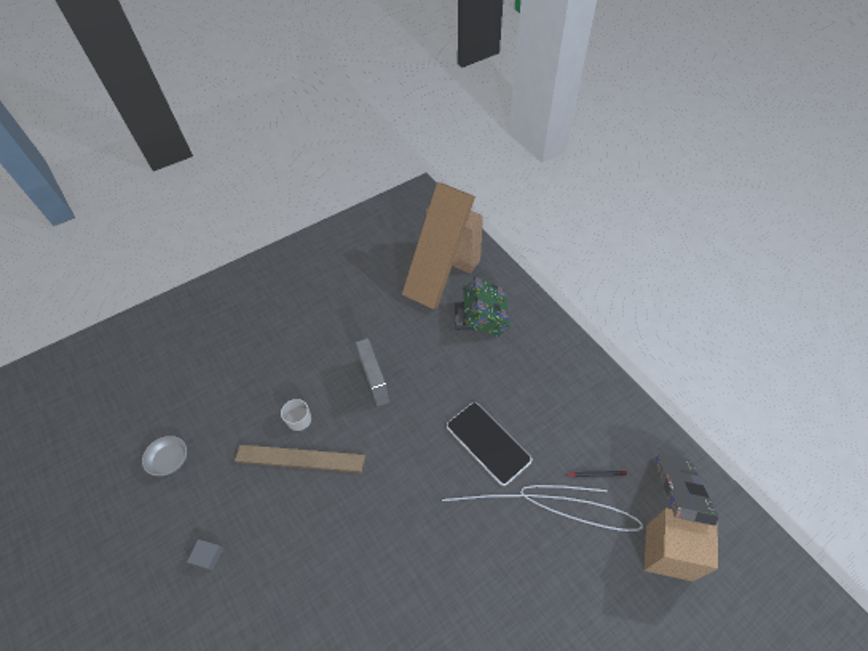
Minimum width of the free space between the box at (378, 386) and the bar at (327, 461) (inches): 3.7
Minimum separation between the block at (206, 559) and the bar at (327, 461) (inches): 5.0
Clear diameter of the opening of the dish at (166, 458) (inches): 2.5
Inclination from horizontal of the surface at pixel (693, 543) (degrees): 0
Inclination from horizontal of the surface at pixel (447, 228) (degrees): 50
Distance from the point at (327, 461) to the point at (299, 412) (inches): 4.2
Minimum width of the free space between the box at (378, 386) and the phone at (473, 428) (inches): 4.3
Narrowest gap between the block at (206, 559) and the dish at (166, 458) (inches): 4.9
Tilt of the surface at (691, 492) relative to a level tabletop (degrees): 41
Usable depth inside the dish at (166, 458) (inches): 0.6
